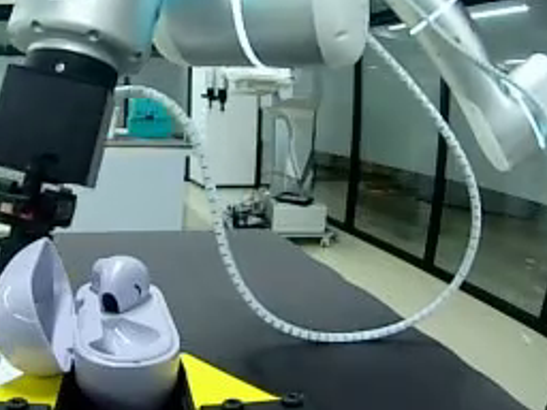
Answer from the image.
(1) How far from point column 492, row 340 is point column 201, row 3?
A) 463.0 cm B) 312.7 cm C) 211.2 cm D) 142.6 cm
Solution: C) 211.2 cm
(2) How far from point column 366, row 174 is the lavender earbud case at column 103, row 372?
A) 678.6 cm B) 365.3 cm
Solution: B) 365.3 cm
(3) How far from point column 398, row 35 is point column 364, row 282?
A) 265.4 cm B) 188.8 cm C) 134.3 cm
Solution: B) 188.8 cm
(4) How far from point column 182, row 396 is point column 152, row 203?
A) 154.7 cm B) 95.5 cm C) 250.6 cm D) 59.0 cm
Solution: C) 250.6 cm
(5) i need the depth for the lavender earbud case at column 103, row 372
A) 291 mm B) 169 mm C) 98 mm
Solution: C) 98 mm
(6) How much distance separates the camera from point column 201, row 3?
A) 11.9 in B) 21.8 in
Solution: A) 11.9 in
